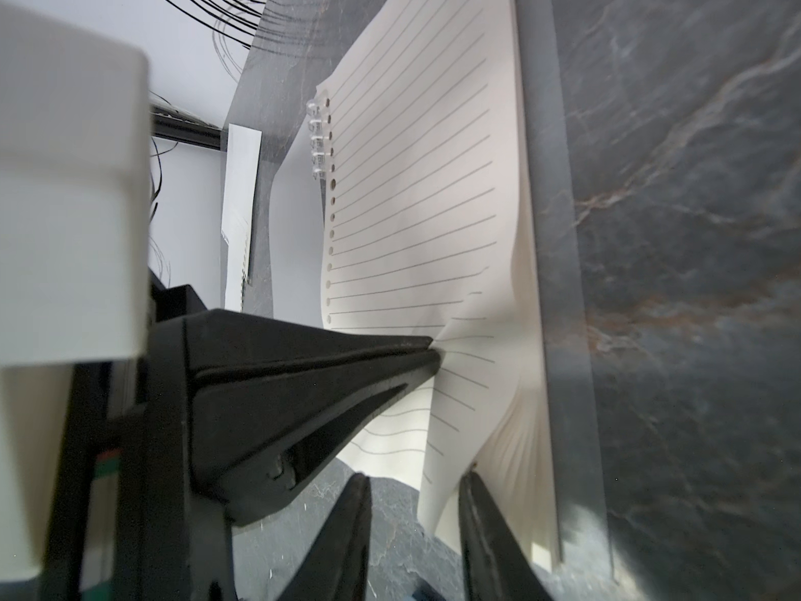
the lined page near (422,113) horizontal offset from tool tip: Right by 0.2 centimeters.
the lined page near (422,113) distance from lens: 14.2 centimeters.
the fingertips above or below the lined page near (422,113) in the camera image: Below.
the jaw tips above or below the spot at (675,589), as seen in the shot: Above.
